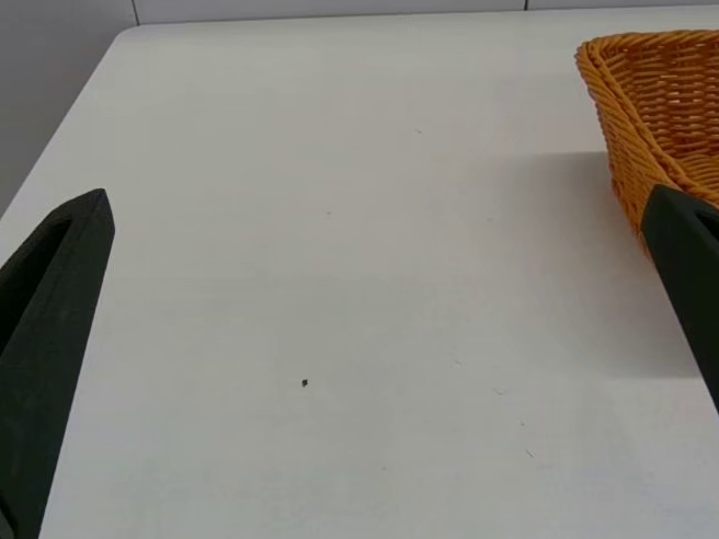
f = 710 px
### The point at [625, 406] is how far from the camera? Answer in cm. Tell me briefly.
Its depth is about 35.4 cm.

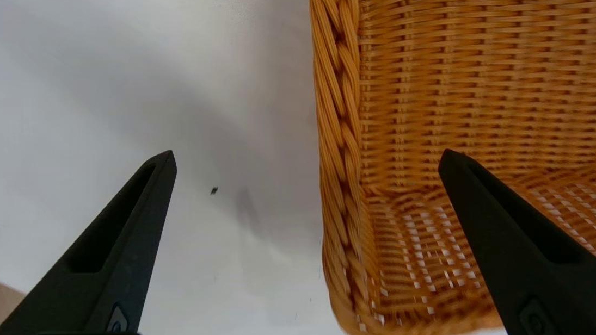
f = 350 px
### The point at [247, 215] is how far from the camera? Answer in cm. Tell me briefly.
Its depth is about 22.3 cm.

